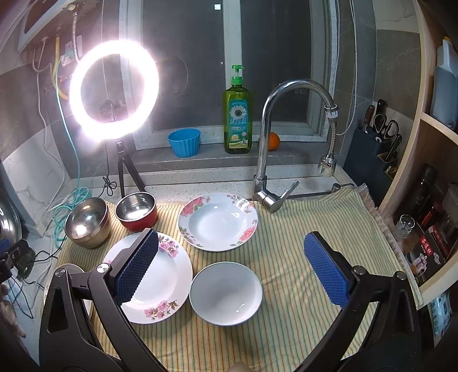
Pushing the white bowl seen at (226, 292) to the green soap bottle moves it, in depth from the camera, farther
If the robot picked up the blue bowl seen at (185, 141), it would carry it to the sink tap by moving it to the right in the frame.
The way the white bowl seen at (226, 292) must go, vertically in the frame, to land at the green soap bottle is up.
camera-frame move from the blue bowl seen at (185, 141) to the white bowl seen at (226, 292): 5.1 inches right, 12.2 inches down and 10.4 inches back
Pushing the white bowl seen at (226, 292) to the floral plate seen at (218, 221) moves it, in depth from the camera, farther
